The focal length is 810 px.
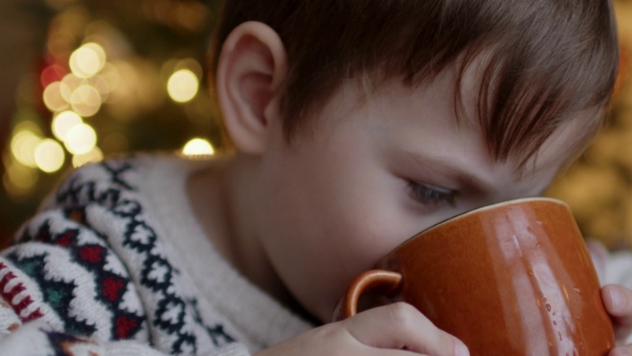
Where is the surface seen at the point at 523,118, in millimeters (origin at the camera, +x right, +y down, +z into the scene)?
(186, -53, 717)

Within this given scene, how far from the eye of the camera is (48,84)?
2.66 meters

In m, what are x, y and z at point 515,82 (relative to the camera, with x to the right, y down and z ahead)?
(0.18, -0.09, 0.72)

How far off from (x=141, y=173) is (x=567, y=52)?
0.50 metres

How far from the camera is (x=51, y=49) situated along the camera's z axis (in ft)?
8.57

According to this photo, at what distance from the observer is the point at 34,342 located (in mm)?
540

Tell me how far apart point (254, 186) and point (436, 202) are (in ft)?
0.77

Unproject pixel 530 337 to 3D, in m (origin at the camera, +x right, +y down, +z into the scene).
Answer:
(0.15, 0.11, 0.57)

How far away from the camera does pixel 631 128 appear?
2.36m

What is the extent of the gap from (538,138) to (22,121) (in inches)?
96.1

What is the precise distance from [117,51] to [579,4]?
1.94 meters

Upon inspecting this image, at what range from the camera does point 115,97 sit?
2622 mm

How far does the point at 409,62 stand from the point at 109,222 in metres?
0.34

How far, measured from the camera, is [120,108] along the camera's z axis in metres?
2.59

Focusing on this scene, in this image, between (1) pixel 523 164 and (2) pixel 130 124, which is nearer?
(1) pixel 523 164

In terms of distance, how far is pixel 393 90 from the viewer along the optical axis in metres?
0.74

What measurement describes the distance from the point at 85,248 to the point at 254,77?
0.84 ft

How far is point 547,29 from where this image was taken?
2.40 ft

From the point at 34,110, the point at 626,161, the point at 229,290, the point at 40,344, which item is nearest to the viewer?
the point at 40,344

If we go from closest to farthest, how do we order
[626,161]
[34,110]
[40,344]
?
[40,344], [626,161], [34,110]

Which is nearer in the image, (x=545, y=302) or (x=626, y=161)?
(x=545, y=302)

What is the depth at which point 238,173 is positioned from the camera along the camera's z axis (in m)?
0.94

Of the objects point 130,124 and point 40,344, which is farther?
point 130,124
